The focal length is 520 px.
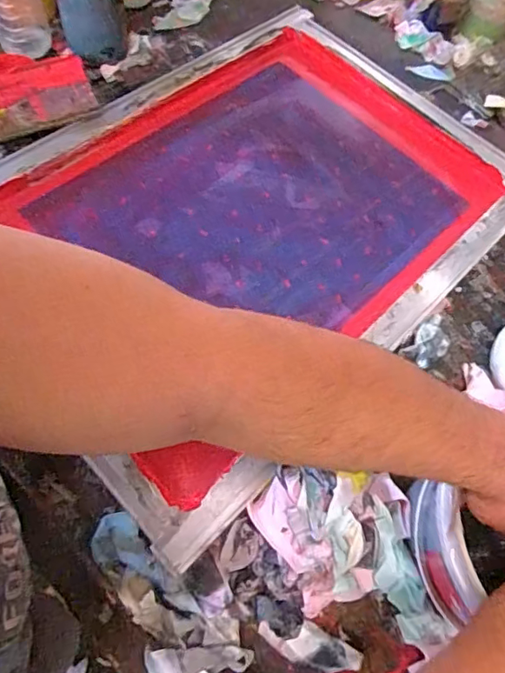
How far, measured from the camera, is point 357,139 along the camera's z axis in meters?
0.823

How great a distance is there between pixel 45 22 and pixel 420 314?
775mm

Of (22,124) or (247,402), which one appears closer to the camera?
(247,402)

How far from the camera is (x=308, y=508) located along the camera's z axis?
492 millimetres

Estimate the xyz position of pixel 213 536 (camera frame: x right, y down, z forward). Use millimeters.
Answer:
(-38, 193, 519)

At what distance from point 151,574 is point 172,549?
3.8 cm

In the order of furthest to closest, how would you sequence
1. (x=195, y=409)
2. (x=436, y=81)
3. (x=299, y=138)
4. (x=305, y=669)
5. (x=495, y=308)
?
(x=436, y=81) > (x=299, y=138) > (x=495, y=308) > (x=305, y=669) > (x=195, y=409)

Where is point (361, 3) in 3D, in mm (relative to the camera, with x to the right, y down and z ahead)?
(218, -667, 995)

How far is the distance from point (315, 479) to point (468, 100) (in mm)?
714

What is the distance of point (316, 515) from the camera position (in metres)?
0.491

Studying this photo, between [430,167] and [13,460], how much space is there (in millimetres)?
718

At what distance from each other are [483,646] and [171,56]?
90.3cm

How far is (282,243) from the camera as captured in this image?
0.701 m

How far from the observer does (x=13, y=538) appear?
46.1cm

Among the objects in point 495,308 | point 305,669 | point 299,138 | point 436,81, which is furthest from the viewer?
point 436,81

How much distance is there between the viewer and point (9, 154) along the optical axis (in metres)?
0.735

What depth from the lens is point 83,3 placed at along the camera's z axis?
782mm

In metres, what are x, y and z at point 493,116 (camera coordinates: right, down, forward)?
(0.411, -0.375, 0.858)

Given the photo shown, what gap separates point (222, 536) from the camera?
53.1cm

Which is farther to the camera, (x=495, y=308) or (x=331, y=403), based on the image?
(x=495, y=308)

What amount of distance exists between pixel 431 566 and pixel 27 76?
2.687ft

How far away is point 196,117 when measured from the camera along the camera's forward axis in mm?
802

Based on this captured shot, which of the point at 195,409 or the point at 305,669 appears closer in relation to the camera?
the point at 195,409
